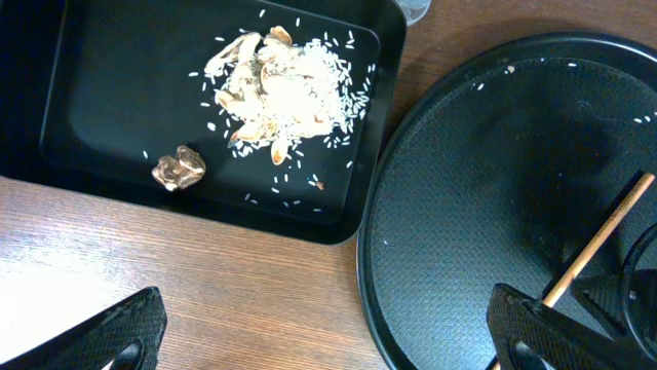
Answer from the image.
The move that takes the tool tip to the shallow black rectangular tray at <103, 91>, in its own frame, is one hundred seventy-nine millimetres to the left, twenty-four millimetres up and one hundred ninety-six millimetres forward.
